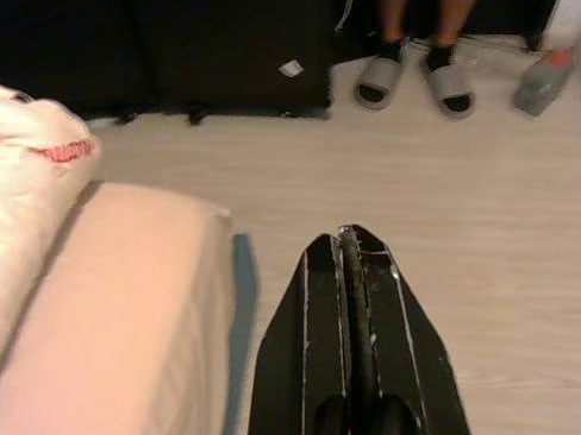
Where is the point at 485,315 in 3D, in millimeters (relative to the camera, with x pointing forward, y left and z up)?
(927, -370, -187)

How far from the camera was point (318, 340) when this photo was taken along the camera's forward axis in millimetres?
75

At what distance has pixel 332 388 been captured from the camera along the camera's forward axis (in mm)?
68

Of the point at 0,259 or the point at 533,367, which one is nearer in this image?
the point at 0,259

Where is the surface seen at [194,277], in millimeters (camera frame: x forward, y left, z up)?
(592, 114, -71)

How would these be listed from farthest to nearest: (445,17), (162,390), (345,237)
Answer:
(445,17) → (162,390) → (345,237)

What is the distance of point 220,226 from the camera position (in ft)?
2.17

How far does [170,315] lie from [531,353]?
67.1 centimetres

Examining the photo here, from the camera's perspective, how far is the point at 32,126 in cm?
58.2

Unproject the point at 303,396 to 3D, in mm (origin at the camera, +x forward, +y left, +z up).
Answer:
(68, -2, -24)

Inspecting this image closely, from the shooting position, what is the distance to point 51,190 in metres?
0.58

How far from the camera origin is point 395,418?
0.07 meters

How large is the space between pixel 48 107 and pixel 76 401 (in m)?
0.34

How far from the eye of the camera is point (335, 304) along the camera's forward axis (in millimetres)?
81

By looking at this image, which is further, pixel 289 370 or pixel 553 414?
pixel 553 414

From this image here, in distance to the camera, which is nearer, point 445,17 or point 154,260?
point 154,260

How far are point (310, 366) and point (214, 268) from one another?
57.1 cm

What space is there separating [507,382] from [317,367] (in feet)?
2.98

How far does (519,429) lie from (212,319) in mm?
567

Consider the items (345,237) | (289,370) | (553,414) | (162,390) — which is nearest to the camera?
(289,370)

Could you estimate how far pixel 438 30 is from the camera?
1272 mm

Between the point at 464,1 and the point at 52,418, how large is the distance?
120.4cm

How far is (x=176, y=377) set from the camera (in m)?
0.52
